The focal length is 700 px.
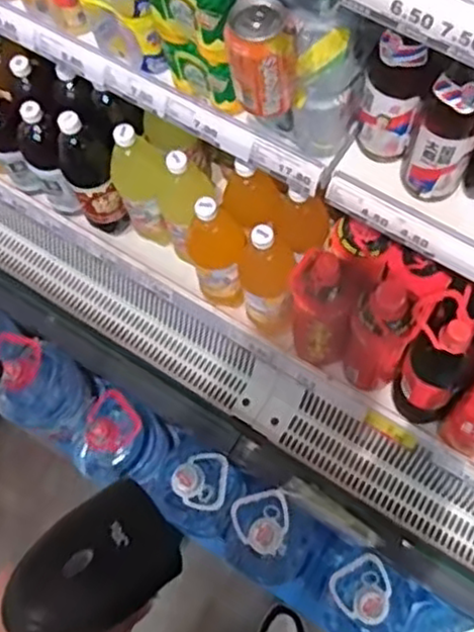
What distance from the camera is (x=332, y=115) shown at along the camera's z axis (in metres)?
0.746

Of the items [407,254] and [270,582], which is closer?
[407,254]

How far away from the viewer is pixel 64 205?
4.106 feet

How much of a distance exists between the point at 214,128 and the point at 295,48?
241 millimetres

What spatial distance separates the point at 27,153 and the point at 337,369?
0.616 m

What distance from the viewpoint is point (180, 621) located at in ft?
4.658

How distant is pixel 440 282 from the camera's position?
93.6cm

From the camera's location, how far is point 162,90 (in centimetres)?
88.6

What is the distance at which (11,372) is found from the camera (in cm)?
125.1

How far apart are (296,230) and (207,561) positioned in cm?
76.9

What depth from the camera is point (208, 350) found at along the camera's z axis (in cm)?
129.1

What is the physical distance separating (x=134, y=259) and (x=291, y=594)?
0.704 metres

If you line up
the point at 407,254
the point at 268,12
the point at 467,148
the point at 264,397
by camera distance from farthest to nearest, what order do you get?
the point at 264,397 → the point at 407,254 → the point at 467,148 → the point at 268,12

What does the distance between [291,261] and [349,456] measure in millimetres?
385

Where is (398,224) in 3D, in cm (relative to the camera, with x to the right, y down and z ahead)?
(19.0, -10.7, 80.2)

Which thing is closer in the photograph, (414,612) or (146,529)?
(146,529)

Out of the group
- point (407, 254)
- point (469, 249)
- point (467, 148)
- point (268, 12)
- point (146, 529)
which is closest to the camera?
point (146, 529)

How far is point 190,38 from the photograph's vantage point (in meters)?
0.753

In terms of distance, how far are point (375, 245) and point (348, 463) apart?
43.1 centimetres

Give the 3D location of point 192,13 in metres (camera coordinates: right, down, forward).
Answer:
(-0.046, -0.315, 0.710)

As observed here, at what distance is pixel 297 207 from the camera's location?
3.257ft

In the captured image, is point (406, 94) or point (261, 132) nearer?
point (406, 94)

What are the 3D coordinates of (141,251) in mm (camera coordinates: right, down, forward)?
(-169, -119, 1269)
